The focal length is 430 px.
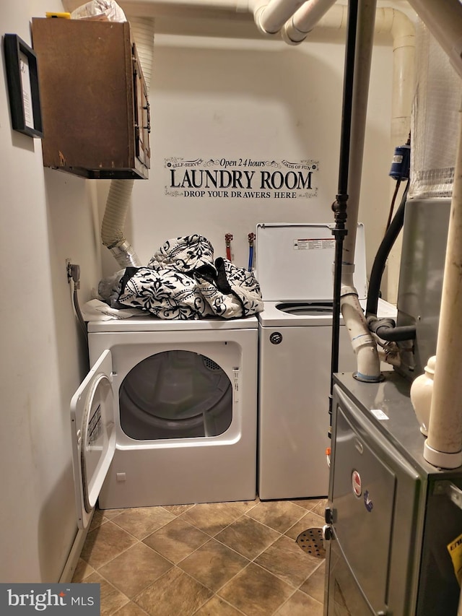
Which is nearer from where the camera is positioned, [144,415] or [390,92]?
[144,415]

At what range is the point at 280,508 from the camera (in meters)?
2.04

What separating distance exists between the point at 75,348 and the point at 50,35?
116cm

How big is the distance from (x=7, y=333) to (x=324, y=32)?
219 centimetres

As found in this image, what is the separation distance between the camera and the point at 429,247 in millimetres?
983

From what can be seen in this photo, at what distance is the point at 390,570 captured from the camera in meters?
0.89

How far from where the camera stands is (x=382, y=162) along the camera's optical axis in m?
2.60

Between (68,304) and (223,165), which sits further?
(223,165)

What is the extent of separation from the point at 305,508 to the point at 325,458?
25 centimetres

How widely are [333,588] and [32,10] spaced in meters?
2.05

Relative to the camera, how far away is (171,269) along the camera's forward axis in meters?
2.02

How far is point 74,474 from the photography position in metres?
1.34

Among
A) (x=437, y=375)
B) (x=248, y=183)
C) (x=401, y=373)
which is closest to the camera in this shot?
(x=437, y=375)

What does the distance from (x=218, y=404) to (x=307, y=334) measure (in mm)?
601

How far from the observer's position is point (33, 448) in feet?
4.27

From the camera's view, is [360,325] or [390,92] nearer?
[360,325]

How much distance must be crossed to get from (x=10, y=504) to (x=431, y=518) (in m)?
1.00

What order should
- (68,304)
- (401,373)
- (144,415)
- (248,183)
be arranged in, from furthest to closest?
(248,183) → (144,415) → (68,304) → (401,373)

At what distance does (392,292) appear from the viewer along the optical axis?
255cm

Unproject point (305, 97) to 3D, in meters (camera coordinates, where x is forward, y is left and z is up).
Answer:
(2.48, -0.43, 1.22)

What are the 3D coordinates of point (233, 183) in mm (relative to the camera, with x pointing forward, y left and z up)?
(2520, -15, 727)

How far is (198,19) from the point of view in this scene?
2.25m

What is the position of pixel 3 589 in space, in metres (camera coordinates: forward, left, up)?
(1.08, 0.57, -0.70)
